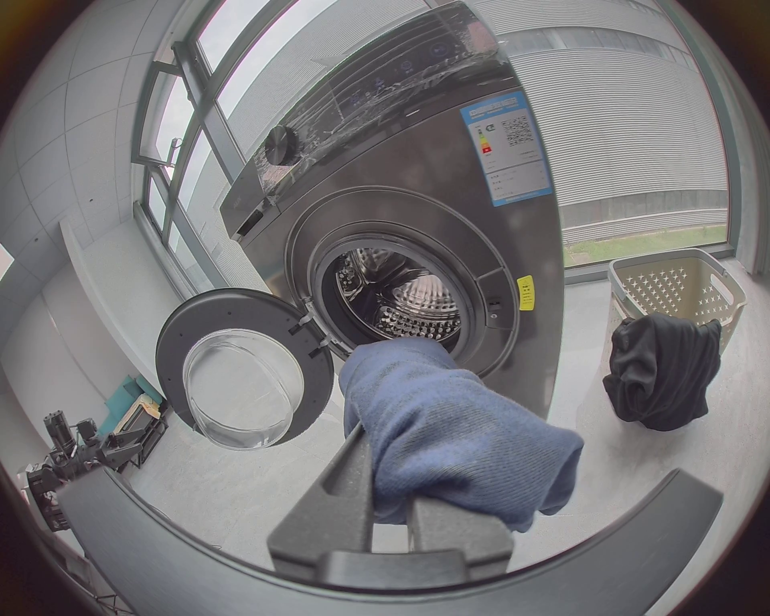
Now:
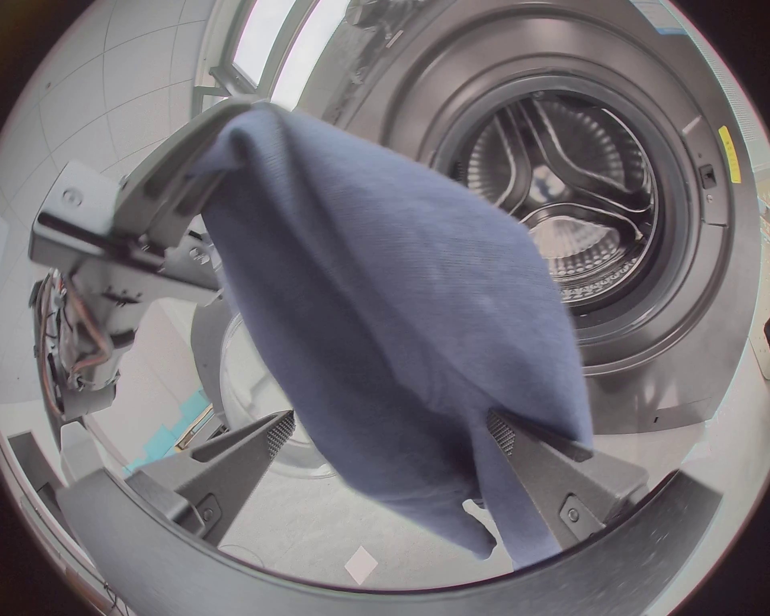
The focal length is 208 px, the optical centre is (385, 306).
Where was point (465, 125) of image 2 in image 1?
[335, 256]
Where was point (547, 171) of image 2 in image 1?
hidden
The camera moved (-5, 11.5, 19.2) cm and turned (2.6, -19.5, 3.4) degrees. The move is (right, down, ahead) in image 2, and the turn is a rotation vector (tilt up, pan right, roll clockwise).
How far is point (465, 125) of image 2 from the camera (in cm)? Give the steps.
In image 1: (335, 256)
Lens distortion: too large to triangulate
Estimated depth: about 16.0 cm
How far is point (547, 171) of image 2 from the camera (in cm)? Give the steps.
In image 1: hidden, so can't triangulate
Estimated depth: about 30.9 cm
